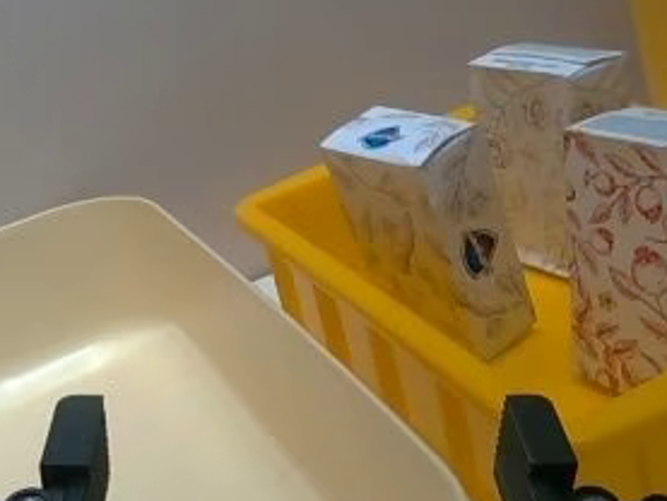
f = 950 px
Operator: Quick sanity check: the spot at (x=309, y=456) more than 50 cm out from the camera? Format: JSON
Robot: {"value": false}
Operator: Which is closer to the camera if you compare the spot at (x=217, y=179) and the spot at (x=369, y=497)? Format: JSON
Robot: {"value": "spot at (x=369, y=497)"}
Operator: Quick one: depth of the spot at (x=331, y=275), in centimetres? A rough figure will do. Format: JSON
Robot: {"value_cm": 35}
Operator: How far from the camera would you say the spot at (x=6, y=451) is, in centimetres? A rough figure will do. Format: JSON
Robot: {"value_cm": 42}
